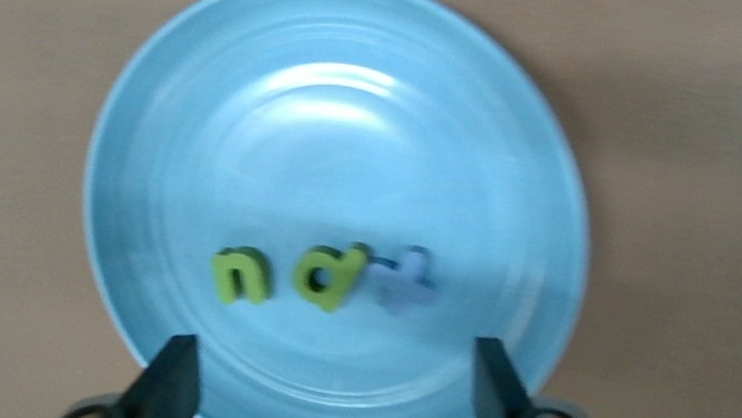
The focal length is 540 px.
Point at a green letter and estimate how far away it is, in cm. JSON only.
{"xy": [326, 274], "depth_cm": 22.8}
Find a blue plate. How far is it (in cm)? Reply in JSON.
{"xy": [304, 111], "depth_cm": 22.0}
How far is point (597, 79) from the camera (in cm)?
19.7
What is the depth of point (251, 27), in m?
0.206
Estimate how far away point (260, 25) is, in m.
0.206
